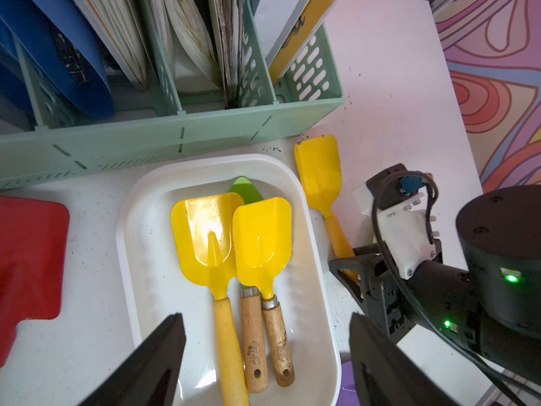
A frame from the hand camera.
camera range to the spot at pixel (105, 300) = 20 centimetres
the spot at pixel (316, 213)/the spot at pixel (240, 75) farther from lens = The spot at pixel (316, 213)
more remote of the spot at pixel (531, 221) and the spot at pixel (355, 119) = The spot at pixel (355, 119)
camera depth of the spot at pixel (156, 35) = 16 centimetres
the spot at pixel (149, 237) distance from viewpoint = 22 centimetres
